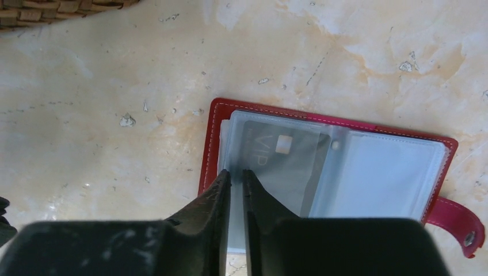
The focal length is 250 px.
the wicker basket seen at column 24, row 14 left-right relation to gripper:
left
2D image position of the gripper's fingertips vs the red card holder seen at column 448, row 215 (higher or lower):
higher
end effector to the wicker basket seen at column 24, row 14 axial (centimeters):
3.5
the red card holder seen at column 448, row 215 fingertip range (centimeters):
15.1
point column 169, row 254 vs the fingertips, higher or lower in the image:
lower
